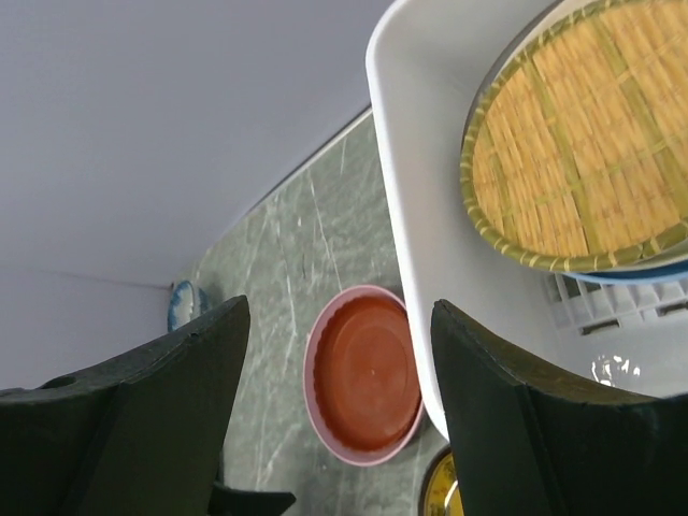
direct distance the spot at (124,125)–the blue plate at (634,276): 62.5 cm.
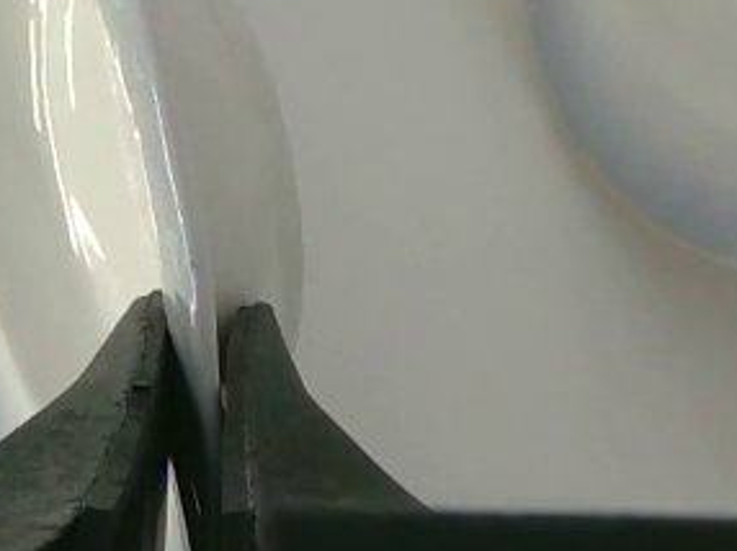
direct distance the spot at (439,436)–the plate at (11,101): 13.0 cm.
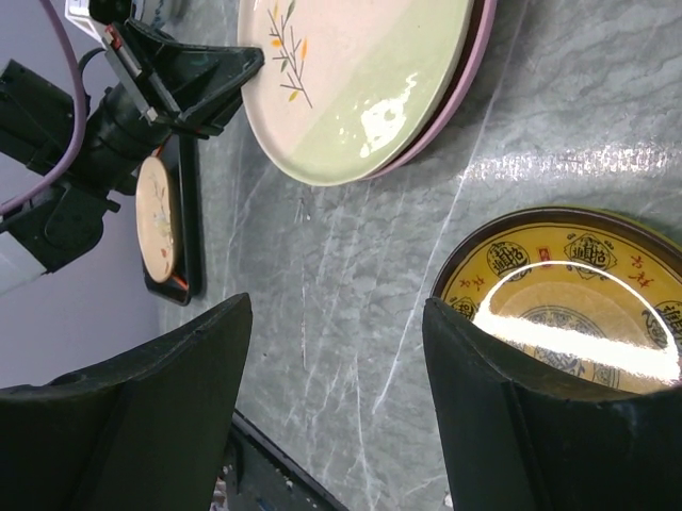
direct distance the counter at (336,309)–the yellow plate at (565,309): 19.6 cm.
